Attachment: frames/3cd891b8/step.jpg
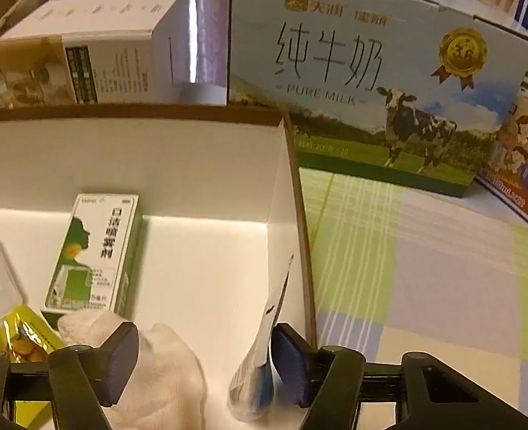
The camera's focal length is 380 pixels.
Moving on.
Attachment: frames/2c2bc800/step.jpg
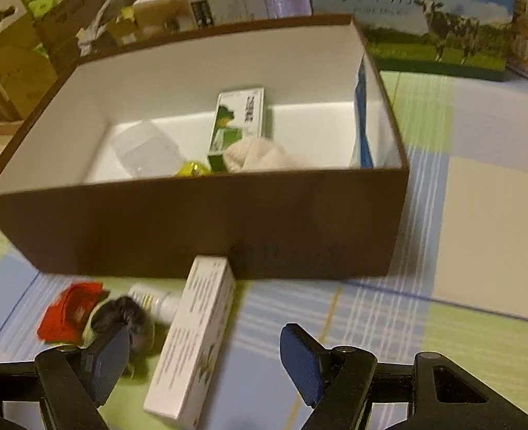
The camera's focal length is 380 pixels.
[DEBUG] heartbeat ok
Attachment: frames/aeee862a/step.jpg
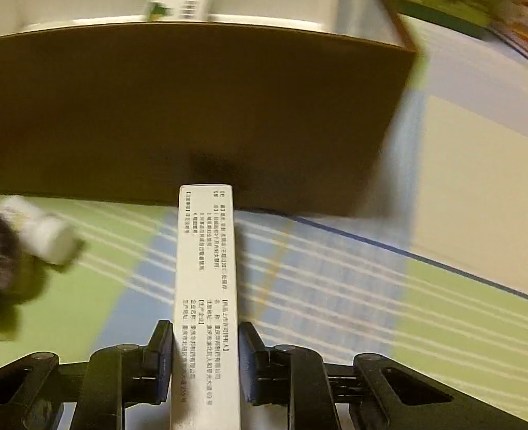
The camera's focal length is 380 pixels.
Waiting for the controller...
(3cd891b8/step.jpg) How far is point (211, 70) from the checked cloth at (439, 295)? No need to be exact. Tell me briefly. I'd say 126cm.
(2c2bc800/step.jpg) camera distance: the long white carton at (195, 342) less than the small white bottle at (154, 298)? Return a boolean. True
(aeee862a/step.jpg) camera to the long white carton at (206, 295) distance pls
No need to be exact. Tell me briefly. About 14cm.
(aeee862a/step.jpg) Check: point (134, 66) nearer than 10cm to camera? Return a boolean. False
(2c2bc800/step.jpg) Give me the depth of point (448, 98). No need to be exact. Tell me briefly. About 45cm.
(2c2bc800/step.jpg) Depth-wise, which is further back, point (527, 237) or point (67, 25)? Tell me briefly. My answer is point (67, 25).
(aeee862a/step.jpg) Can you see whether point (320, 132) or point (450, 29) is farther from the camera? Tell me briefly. It's point (450, 29).
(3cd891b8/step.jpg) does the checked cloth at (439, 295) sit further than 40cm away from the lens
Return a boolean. False
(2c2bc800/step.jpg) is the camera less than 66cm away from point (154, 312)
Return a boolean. True
